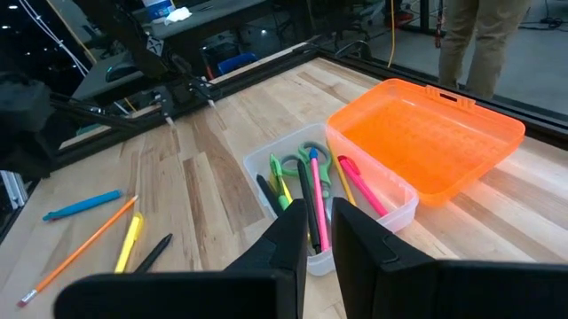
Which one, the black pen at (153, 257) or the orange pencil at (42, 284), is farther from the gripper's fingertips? orange pencil
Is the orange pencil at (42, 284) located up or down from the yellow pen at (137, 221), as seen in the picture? down
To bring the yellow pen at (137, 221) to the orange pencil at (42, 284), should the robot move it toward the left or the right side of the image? left
